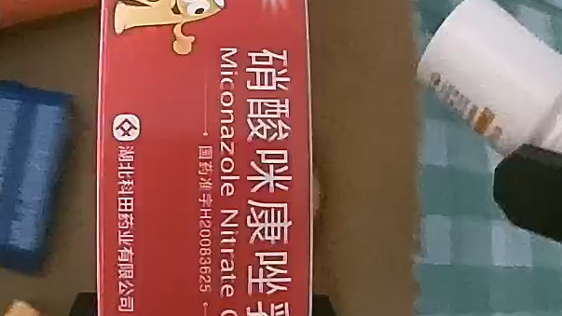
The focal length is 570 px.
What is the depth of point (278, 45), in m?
0.11
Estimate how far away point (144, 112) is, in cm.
11.0
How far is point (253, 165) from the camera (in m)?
0.11
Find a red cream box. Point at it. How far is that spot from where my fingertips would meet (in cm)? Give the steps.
Where the fingertips would meet: at (198, 311), depth: about 13.1 cm
Red cream box: at (205, 176), depth: about 10.8 cm
Ahead = object depth - fingertip depth = 10.8 - 13.1 = -2.3 cm
Right of the fingertips: about 0.1 cm
Down from the fingertips: about -3.2 cm
Straight-line distance = sqrt(ahead^2 + right^2 + down^2) = sqrt((-2.3)^2 + 0.1^2 + (-3.2)^2) = 3.9 cm
